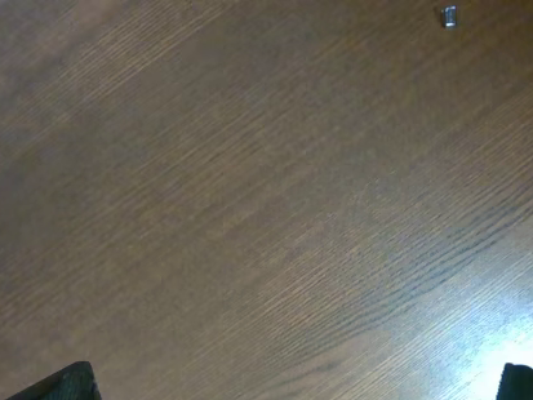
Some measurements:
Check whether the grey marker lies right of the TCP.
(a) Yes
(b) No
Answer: (a) Yes
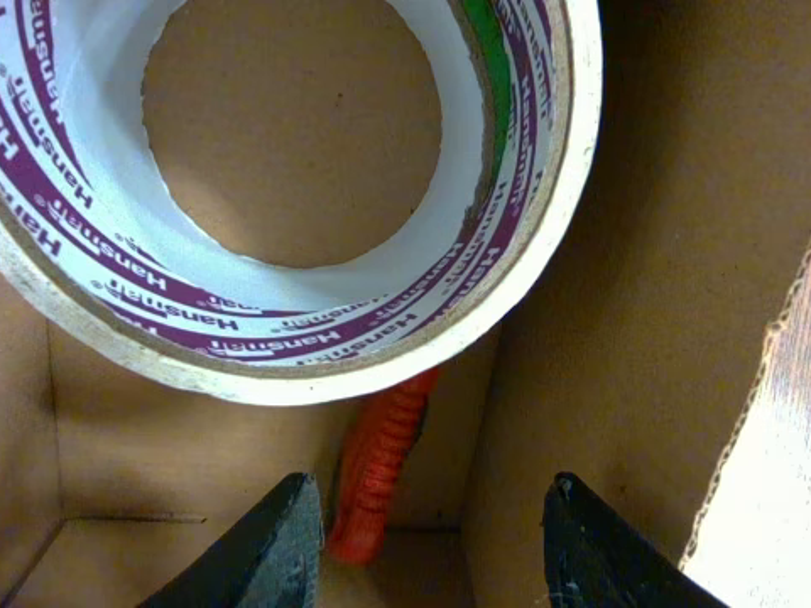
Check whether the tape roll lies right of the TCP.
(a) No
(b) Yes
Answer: (a) No
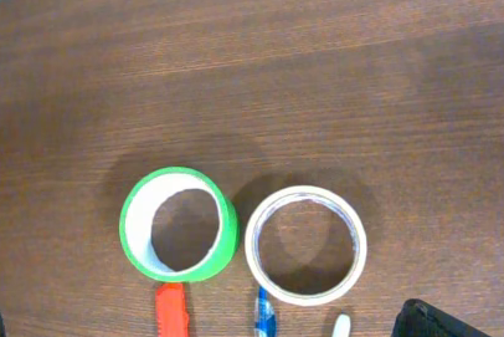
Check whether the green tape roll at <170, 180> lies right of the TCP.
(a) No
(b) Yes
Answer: (a) No
